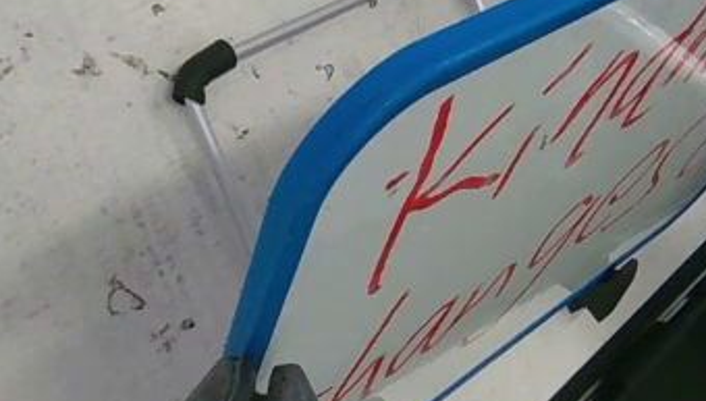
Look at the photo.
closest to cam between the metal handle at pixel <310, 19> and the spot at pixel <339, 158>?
spot at pixel <339, 158>
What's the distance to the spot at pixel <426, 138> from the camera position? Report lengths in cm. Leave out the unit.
13.1
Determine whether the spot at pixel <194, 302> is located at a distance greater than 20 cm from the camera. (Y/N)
Y
